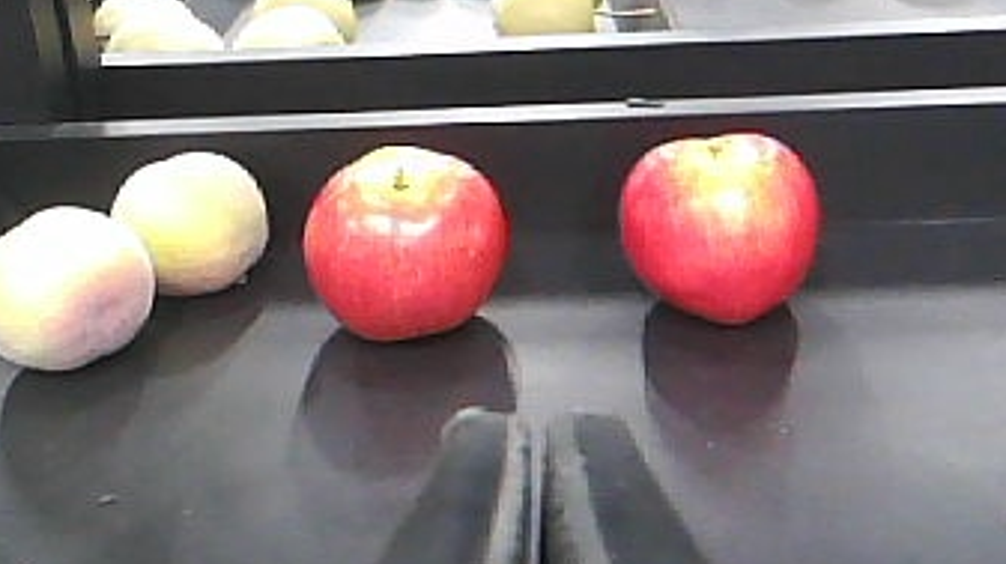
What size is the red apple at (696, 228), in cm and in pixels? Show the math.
Actual span ≈ 9.4 cm
Opposite edges: (622, 228), (819, 228)
Span in pixels = 819 - 622 = 197 px
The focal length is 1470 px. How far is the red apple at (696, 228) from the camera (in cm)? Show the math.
Distance = focal length · actual span / span in pixels = 1470 · 9.4 / 197 = 70.1 cm
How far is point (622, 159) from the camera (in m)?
0.808
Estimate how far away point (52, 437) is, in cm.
66.0
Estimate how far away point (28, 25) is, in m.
0.834
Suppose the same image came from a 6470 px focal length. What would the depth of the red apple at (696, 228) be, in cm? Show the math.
Distance = focal length · actual span / span in pixels = 6470 · 9.4 / 197 = 308.7 cm
